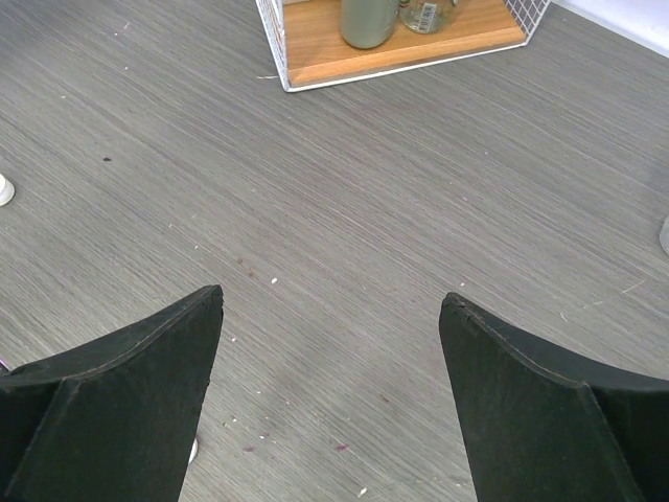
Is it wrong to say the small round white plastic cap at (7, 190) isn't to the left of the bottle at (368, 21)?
yes
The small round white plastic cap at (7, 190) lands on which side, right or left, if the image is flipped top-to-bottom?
left
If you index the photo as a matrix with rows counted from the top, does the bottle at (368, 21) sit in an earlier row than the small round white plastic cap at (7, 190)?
yes
